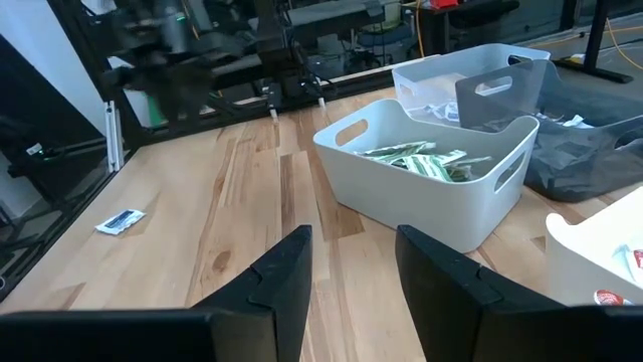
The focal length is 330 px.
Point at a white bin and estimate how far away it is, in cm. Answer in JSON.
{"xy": [456, 211], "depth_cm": 26.2}
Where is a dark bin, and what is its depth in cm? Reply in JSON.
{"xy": [586, 164], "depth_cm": 31.0}
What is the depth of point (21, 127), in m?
0.726
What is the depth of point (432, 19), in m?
2.705
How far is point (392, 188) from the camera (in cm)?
29.6
